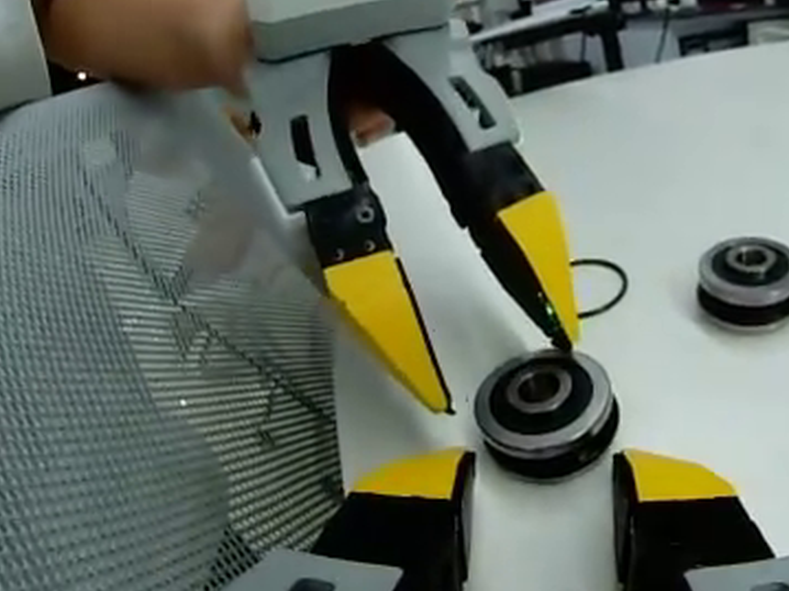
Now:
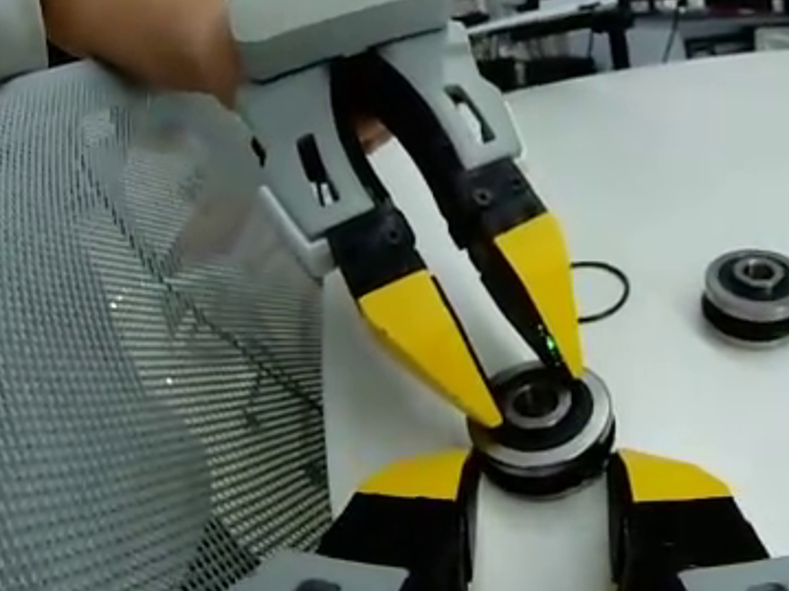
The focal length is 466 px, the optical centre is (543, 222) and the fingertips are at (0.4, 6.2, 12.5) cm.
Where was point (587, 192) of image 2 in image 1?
[586, 193]
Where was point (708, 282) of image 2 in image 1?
[702, 271]
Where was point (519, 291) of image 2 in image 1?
[519, 259]
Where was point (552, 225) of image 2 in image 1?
[551, 203]
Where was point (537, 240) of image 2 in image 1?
[538, 217]
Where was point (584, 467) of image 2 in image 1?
[587, 449]
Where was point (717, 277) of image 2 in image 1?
[711, 266]
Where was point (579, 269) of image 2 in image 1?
[579, 266]
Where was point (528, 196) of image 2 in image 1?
[527, 177]
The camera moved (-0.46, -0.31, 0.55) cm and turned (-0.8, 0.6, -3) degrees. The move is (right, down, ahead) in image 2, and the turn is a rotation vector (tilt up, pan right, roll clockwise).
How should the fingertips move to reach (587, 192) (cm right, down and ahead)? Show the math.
Match in image 1: (586, 193)
Lens distortion: small
With the camera's turn undone = (586, 193) rotated by (0.8, -0.6, 3) degrees = (583, 189)
Disparity in x = 583 - 587 = -4 px, too small to triangulate
Depth by eye ~ 30.1 cm
Right of the camera = (x - centre x) * depth / focal length = (587 - 543) * 30.1 / 466 = 2.8 cm
Down from the camera = (y - centre y) * depth / focal length = (192 - 222) * 30.1 / 466 = -1.9 cm
From the fingertips = (right, down, depth) - fingertips = (2.8, -1.9, 30.1) - (0.4, 6.2, 12.5) = (2.4, -8.1, 17.6) cm
Would closing now pinch that exact spot? no
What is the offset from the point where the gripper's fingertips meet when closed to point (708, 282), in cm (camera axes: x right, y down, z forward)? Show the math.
Match in image 1: (702, 271)
Lens distortion: too large to triangulate
Depth by eye ~ 16.6 cm
Right of the camera ~ 6.2 cm
Down from the camera ~ 2.2 cm
From the fingertips = (right, down, depth) - fingertips = (6.2, 2.2, 16.6) - (0.4, 6.2, 12.5) = (5.8, -4.0, 4.1) cm
Would closing now pinch that exact spot? no
